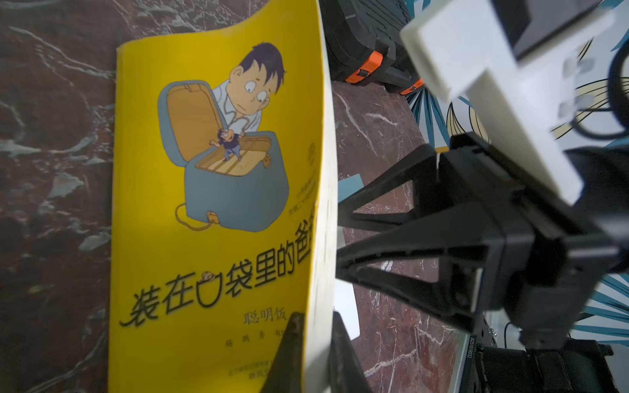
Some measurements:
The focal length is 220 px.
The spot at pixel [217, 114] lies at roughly six inches from the camera.
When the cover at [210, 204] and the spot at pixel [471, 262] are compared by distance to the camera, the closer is the spot at pixel [471, 262].
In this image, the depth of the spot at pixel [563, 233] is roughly three inches.
